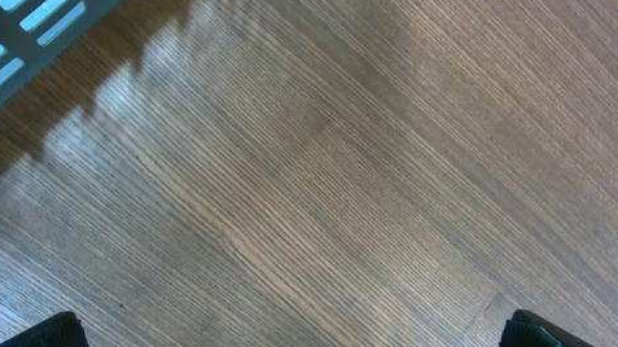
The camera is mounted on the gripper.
**Judging from the image, how far is the surface at [360, 16] from the surface at [552, 184]? Use a full sentence.**
The distance from the surface at [360, 16] to the surface at [552, 184] is 18.1 cm.

**I'd like the distance from the camera to the surface at [527, 222]. Use a full sentence.**
Relative to the camera, the surface at [527, 222] sits at a depth of 29.7 cm.

**Along the viewing direction, how far away is the surface at [100, 71]? Use a full sentence.**
Measured from the camera, the surface at [100, 71] is 23.5 cm away.

**What distance separates the surface at [552, 184] from the camera? Tell me briefly.**
The depth of the surface at [552, 184] is 30.5 cm.

**Farther one, the surface at [609, 53] or the surface at [360, 16]? Use a full sentence.**
Between the surface at [609, 53] and the surface at [360, 16], the one lying at greater depth is the surface at [609, 53].

